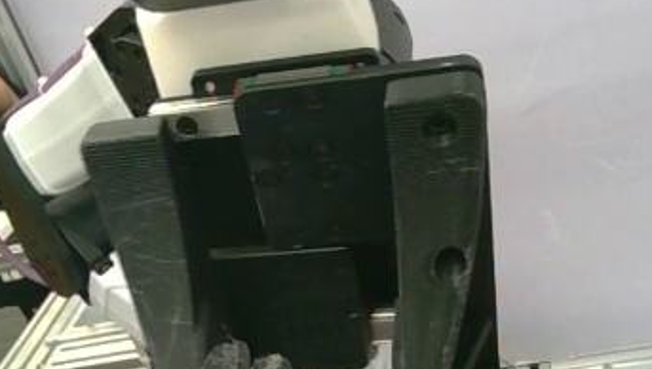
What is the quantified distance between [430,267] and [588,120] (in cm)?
54.7

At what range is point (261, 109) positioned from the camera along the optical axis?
200 mm

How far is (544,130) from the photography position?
2.327ft

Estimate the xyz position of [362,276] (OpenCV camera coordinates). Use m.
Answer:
(0.009, 0.025, 0.224)

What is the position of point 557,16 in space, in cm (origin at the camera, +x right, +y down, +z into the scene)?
(17.8, -12.8, 66.7)

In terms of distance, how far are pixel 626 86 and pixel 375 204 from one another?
53.2 cm

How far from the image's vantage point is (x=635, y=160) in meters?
0.712

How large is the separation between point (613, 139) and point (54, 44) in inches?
18.90

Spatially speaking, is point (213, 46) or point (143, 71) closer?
point (213, 46)

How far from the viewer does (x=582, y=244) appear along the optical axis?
75.1 centimetres

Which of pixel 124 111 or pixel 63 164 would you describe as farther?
pixel 63 164

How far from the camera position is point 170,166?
0.199m

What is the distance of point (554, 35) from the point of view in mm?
673

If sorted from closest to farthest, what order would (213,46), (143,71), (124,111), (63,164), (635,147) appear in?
(213,46)
(143,71)
(124,111)
(63,164)
(635,147)

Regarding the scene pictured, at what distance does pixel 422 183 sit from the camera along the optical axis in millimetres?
191

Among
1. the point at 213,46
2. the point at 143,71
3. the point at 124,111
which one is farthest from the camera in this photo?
the point at 124,111

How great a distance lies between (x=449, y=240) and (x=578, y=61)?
1.734 feet

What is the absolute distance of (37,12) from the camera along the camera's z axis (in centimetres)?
70.1

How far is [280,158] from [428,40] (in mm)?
500

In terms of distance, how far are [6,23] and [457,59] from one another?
1.933ft

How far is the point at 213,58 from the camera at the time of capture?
21.0cm

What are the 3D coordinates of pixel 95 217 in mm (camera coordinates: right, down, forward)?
(-146, 21, 512)

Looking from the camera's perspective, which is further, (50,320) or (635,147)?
(50,320)
